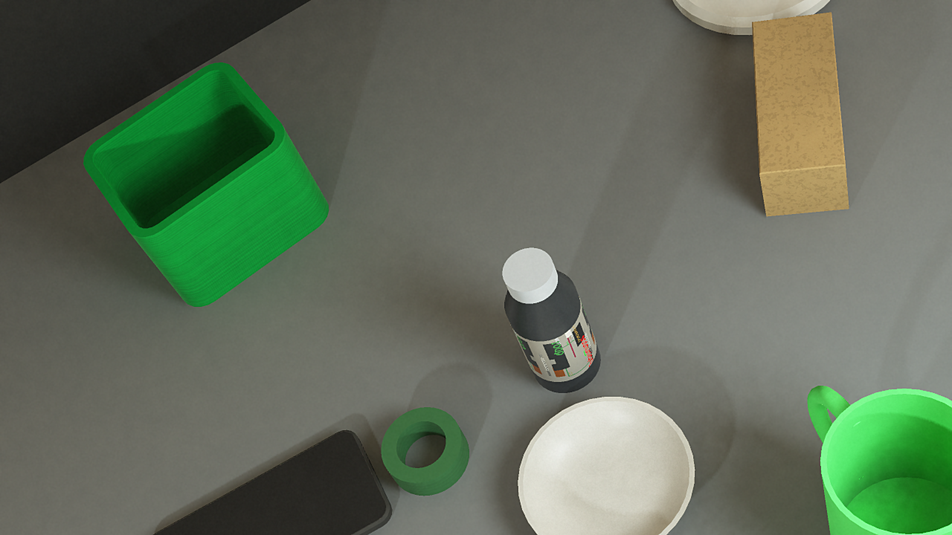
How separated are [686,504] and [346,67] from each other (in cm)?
46.5

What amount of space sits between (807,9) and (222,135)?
430 millimetres

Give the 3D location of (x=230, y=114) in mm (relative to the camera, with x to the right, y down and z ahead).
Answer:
(-179, -112, 1052)

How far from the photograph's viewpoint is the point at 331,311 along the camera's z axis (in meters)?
0.984

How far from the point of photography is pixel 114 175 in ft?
3.361

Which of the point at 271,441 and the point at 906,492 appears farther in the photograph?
the point at 271,441

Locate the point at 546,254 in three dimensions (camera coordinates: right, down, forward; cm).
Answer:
(4.0, -0.7, 82.9)

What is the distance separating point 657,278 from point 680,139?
4.46 inches

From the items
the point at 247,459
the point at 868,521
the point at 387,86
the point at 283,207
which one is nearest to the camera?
the point at 868,521

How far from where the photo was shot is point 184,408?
3.186 ft

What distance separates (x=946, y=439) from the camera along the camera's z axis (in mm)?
753

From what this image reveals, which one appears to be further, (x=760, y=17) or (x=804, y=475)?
(x=760, y=17)

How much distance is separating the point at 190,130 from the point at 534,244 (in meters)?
0.269

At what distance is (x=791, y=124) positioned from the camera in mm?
911

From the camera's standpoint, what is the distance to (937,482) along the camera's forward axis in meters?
0.803

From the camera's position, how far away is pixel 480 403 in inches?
35.96

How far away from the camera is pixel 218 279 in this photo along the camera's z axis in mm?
1003
